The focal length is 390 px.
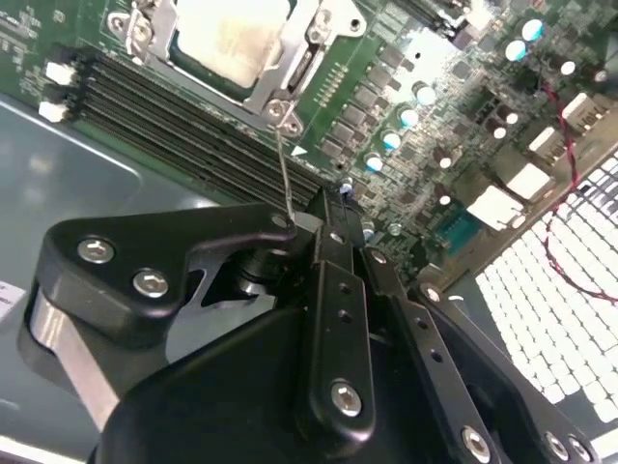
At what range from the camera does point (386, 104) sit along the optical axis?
188 millimetres

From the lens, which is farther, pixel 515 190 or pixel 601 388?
pixel 515 190

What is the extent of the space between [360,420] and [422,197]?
17.3cm

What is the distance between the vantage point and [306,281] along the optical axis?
10.1 centimetres

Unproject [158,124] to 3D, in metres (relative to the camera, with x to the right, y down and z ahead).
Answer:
(-0.078, -0.056, 0.201)

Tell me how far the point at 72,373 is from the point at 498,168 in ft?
0.632

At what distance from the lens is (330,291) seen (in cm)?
8.8

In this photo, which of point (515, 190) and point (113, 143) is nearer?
point (515, 190)

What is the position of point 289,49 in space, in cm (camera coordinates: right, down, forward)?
(-0.8, -8.1, 17.2)

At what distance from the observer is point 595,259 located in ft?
0.476

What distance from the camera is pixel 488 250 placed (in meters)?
0.198

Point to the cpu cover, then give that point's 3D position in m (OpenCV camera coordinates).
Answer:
(311, 61), at (0.002, -0.078, 0.177)

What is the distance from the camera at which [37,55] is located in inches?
7.31

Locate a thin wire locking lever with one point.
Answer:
(283, 163)

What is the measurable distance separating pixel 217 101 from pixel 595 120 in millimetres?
177

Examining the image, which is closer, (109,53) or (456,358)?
(456,358)

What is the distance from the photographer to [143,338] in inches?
2.65

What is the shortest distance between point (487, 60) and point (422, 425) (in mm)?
168

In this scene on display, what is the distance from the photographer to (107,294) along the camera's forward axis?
64 mm
